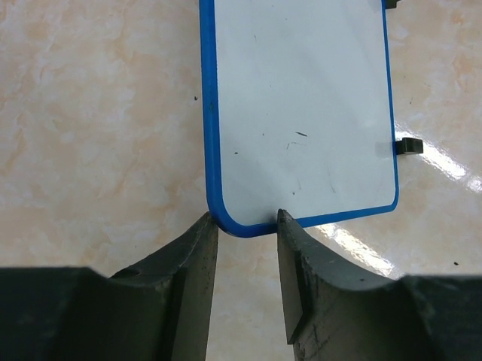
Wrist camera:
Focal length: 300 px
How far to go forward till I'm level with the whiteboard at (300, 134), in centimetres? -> approx. 4.5 centimetres
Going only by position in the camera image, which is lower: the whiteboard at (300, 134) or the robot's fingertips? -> the robot's fingertips
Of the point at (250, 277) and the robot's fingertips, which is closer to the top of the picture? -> the robot's fingertips
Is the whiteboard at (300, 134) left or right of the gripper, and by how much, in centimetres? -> right: 3.0 centimetres
